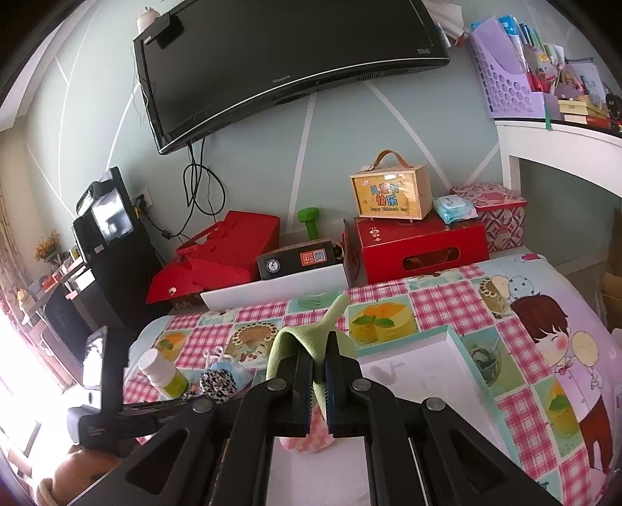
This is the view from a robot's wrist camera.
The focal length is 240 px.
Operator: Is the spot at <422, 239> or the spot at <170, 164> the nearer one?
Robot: spot at <422, 239>
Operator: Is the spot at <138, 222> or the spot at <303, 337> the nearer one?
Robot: spot at <303, 337>
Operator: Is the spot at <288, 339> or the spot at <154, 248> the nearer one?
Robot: spot at <288, 339>
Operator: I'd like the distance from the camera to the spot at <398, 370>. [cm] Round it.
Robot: 29
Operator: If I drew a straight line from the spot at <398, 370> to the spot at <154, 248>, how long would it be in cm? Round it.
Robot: 98
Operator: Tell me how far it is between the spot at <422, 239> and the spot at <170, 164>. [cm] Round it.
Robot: 91
